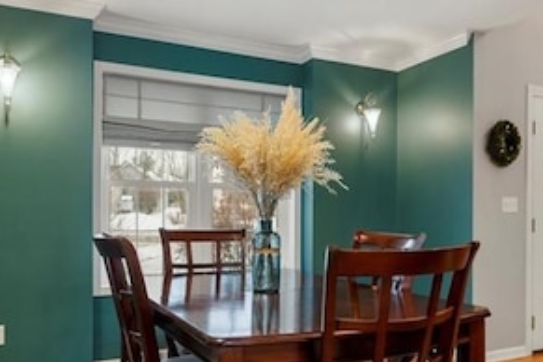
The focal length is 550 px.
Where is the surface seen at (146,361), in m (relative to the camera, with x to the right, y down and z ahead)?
(-0.42, 0.61, 1.86)

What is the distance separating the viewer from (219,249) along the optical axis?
307 cm

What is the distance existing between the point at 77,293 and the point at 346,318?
8.18 feet

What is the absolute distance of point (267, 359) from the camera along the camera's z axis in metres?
1.47

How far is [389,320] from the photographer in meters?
1.48

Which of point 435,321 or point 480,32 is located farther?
point 480,32

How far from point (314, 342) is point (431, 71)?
3.39m

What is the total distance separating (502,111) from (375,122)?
39.1 inches

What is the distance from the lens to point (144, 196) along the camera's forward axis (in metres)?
4.05

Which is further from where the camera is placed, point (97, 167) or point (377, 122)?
point (377, 122)

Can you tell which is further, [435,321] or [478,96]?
[478,96]

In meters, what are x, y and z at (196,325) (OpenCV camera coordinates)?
(-0.21, 0.42, 1.60)

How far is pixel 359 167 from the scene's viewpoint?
4.54 metres

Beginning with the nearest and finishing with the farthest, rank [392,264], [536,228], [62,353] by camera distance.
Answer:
[392,264] < [62,353] < [536,228]

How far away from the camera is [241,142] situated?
2229mm

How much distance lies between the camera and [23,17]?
358 cm

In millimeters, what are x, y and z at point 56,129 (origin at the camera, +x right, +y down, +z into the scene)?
(-1332, -309, 3600)

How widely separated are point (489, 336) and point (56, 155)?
326cm

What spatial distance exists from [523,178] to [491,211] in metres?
0.44

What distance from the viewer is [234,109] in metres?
4.37

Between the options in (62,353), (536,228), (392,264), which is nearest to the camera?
(392,264)

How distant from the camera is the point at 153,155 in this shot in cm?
411

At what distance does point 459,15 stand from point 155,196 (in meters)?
2.48
